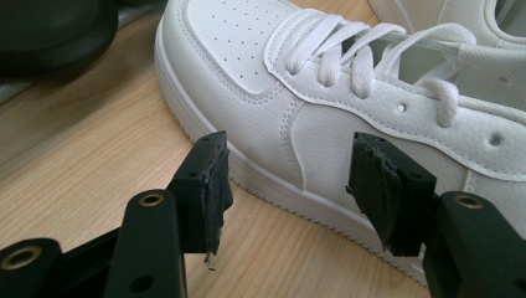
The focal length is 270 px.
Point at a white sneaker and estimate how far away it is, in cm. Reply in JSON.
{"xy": [258, 77], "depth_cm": 13.1}
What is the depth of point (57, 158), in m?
0.147
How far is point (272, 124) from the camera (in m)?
0.130
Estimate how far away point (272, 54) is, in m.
0.130
